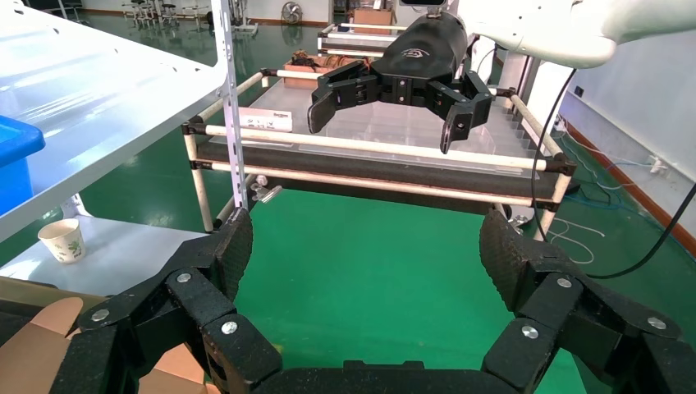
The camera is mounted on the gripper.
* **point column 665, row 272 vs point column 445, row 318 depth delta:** 1.152m.
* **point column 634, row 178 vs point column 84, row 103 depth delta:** 1.689m.
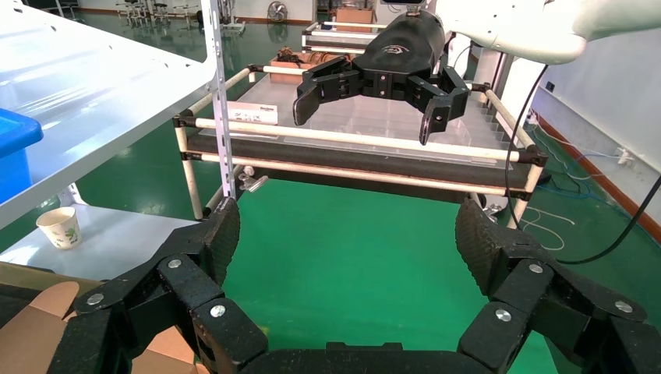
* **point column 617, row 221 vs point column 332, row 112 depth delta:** 0.665m.
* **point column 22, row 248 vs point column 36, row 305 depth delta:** 0.357m.
